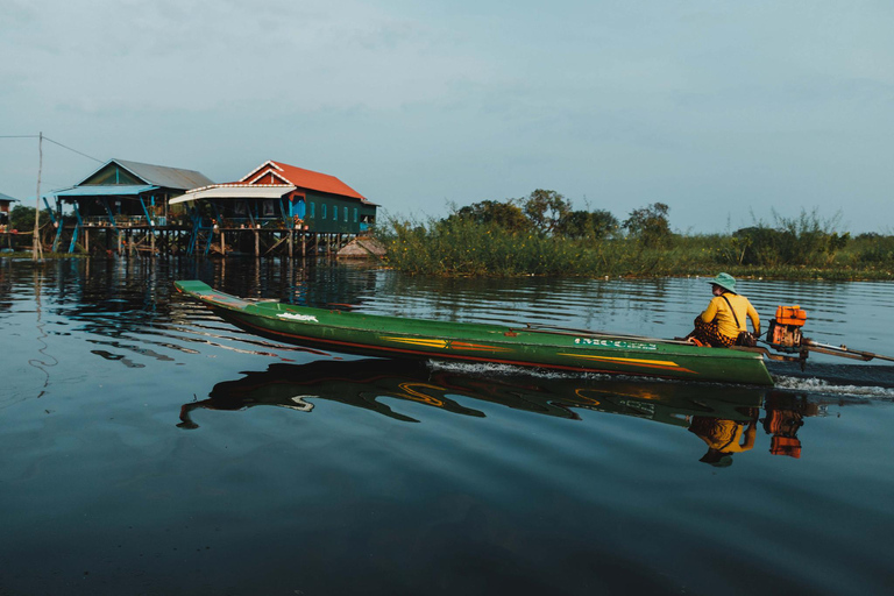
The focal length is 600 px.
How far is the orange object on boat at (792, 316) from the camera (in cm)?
686.7
